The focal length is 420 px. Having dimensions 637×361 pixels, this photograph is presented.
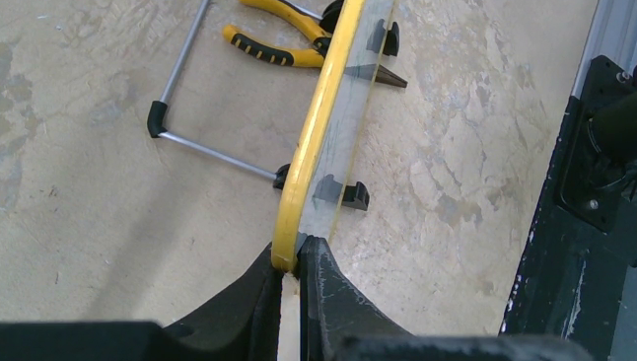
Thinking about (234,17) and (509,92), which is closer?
(234,17)

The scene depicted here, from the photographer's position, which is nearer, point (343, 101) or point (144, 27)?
point (343, 101)

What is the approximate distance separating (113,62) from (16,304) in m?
0.172

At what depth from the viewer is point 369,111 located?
14.49 inches

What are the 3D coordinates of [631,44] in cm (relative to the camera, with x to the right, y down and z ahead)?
(38.1, -16.5, 50.6)

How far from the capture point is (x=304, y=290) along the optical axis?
0.102 m

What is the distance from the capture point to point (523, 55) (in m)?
0.447

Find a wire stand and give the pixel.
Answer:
(185,50)

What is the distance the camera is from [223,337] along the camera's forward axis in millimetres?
68

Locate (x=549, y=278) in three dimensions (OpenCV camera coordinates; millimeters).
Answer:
(211, 89, 383)

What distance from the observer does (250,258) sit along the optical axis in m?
0.306

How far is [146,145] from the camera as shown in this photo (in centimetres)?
30.1

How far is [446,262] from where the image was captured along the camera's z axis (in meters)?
0.357

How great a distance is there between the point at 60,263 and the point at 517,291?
0.357m

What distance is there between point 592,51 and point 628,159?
0.477 feet

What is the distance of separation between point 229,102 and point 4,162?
0.153 metres

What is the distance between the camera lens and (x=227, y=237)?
0.304m

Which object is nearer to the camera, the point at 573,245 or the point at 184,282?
the point at 184,282
